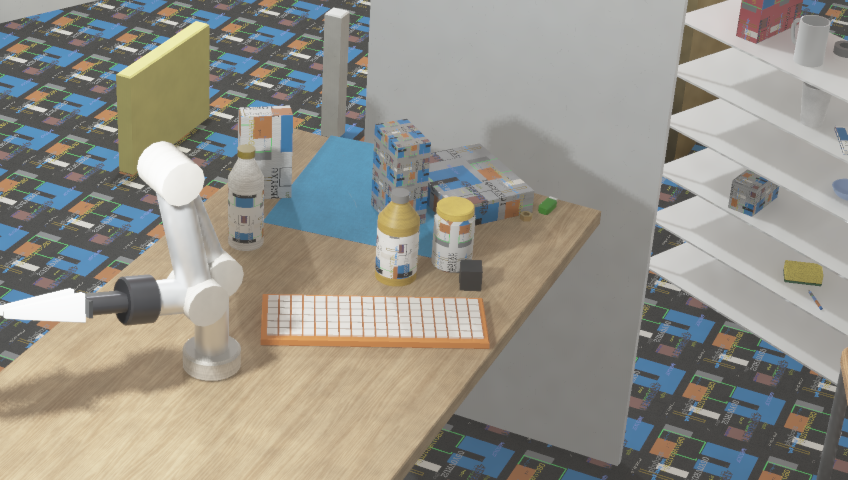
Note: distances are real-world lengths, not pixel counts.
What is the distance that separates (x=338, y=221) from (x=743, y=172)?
1.541 metres

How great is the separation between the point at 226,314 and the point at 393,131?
561 millimetres

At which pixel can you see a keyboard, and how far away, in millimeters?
[373, 321], 2789 millimeters

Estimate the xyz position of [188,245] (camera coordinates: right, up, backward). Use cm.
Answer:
(-33.4, -0.8, -250.1)

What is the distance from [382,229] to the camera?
9.419ft

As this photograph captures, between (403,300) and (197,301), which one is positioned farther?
(403,300)

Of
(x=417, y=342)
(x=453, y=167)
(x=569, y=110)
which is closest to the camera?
(x=417, y=342)

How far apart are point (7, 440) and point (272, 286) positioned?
1.833 feet

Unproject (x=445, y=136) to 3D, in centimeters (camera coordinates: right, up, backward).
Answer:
(4.5, 21.5, -366.3)

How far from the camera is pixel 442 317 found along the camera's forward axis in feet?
9.232

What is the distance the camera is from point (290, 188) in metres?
3.135

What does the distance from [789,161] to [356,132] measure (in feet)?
4.649

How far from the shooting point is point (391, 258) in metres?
2.887

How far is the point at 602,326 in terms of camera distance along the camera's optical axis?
12.180 feet

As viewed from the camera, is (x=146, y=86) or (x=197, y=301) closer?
(x=197, y=301)

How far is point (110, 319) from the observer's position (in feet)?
9.125

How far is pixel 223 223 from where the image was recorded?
3056mm

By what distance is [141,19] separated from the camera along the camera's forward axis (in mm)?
5746
